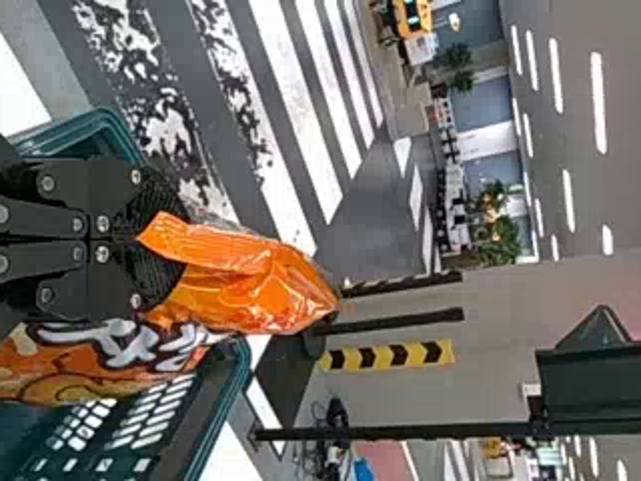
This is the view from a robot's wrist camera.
Query: In this image, which is closer: the point at <85, 49> or the point at <531, 311>?
Result: The point at <85, 49>
Query: In this image, which is closer: the point at <469, 61> or the point at <579, 189>?
Result: The point at <579, 189>
Query: In this image, which is closer: the point at <503, 293> or the point at <607, 31>?
Result: The point at <503, 293>
Query: I want to know how far the point at <581, 305> is from the camera.
Result: Approx. 2.3 metres
